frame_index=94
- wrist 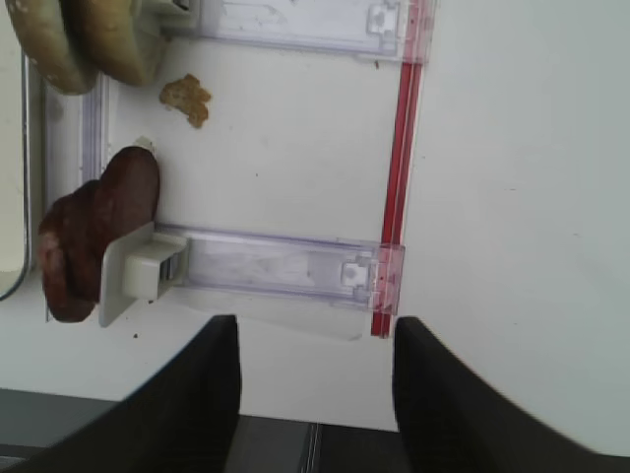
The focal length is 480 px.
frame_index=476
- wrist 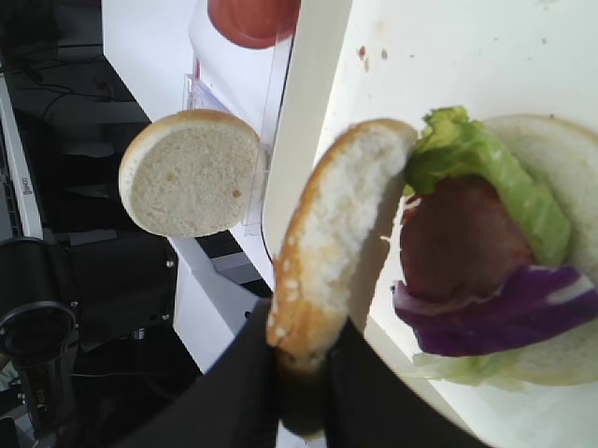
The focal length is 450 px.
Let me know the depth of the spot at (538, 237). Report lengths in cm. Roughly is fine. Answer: 13 centimetres.
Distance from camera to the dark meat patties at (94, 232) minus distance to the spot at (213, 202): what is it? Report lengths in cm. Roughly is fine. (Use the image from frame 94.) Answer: -5 centimetres.
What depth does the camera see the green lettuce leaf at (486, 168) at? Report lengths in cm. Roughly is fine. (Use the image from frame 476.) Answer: 13 centimetres.
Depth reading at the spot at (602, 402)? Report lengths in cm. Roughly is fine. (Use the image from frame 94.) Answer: 27 centimetres.
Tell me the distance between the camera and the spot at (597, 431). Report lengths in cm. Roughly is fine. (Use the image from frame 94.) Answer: 28 centimetres.
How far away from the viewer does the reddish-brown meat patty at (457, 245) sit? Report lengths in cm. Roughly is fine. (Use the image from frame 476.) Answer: 16 centimetres.
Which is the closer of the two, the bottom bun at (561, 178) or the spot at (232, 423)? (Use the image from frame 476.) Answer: The spot at (232, 423).
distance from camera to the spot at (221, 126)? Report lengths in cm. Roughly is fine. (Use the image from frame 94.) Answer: 25 centimetres.
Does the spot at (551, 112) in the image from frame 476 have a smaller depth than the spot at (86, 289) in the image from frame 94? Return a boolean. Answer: True
